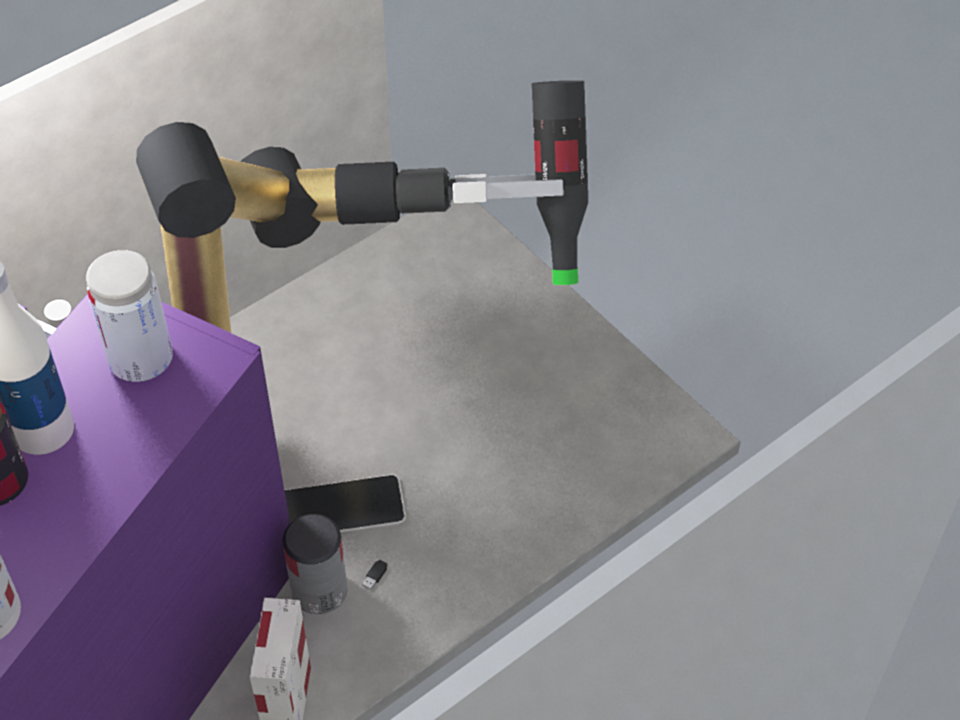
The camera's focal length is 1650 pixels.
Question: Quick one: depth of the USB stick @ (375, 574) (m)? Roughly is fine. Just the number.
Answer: 2.0

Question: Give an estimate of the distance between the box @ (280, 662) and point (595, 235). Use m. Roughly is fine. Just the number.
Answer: 1.7

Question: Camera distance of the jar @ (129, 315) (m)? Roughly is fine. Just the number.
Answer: 1.5

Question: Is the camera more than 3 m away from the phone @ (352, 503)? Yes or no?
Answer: No.

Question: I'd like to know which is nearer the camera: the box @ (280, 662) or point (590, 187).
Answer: box @ (280, 662)

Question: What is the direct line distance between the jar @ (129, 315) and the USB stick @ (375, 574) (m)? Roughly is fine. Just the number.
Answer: 0.6

